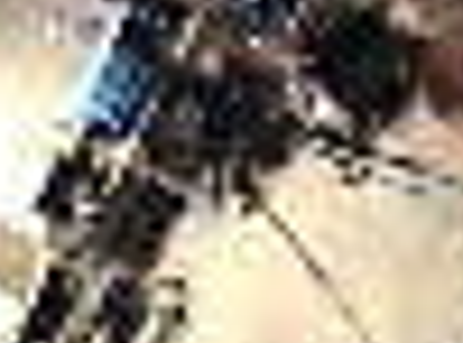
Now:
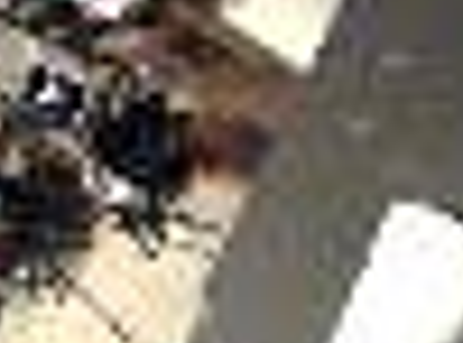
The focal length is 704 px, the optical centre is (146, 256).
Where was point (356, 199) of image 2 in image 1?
out of view
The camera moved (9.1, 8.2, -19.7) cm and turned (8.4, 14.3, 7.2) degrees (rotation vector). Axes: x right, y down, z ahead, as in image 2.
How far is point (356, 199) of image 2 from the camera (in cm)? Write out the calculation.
In image 1: out of view, so can't triangulate
Depth ~ 56.5 cm
